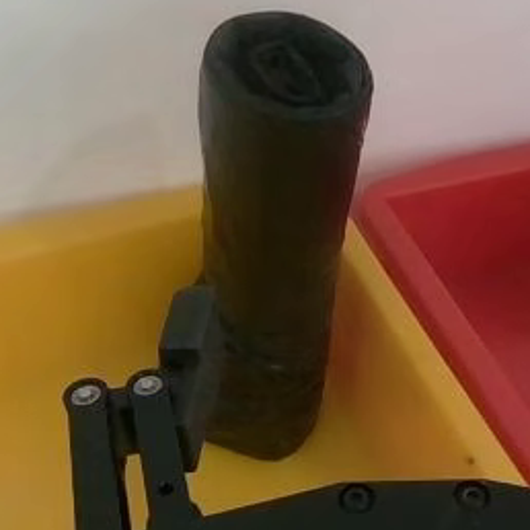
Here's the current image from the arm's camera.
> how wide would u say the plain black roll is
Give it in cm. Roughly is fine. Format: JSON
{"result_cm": 4}
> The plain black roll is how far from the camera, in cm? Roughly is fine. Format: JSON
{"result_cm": 23}
